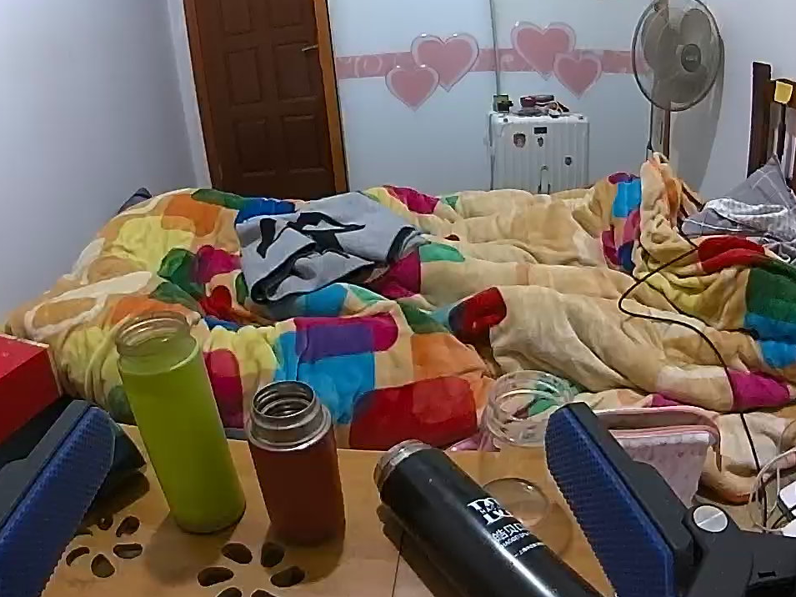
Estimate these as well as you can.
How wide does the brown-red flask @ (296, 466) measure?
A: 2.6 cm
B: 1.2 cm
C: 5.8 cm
C
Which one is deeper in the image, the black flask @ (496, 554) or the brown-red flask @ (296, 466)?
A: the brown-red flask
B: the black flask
A
